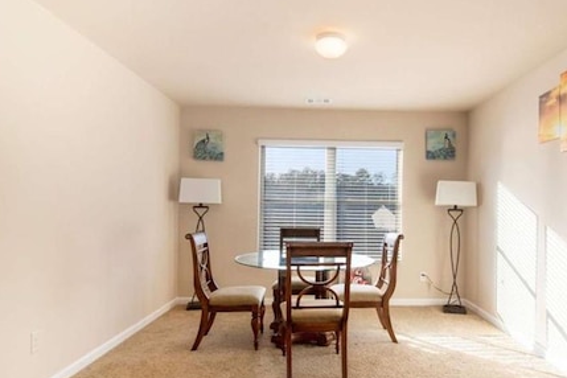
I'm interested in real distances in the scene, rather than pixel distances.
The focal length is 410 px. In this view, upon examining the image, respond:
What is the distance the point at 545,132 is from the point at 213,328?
341cm

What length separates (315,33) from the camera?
288 cm

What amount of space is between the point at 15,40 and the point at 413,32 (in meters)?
2.38

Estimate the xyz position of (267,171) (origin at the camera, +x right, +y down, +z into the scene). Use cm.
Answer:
(-18, -21, 514)

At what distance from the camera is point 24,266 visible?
8.32 feet

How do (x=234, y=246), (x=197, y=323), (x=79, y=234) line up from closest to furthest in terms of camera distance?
(x=79, y=234) → (x=197, y=323) → (x=234, y=246)

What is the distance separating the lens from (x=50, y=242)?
2.77 metres

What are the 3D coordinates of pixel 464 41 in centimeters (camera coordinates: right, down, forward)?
(131, -106, 287)

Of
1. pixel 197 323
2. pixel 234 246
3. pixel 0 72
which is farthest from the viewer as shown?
pixel 234 246

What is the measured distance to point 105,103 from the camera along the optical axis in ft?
11.4

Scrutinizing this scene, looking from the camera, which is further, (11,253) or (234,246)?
(234,246)

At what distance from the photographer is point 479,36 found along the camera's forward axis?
2.77 metres

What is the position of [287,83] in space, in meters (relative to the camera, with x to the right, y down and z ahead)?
(0.06, -1.01, 4.06)

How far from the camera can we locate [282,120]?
5.06 metres

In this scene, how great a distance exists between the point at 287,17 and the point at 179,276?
3.46m

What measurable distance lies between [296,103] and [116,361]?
10.3 ft

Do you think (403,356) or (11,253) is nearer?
(11,253)

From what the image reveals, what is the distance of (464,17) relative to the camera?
8.26 feet

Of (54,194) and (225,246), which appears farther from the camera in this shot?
(225,246)

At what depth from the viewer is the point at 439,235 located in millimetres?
4812

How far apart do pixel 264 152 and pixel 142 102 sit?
1520mm

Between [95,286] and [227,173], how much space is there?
2.16 metres

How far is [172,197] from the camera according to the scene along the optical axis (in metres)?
4.95
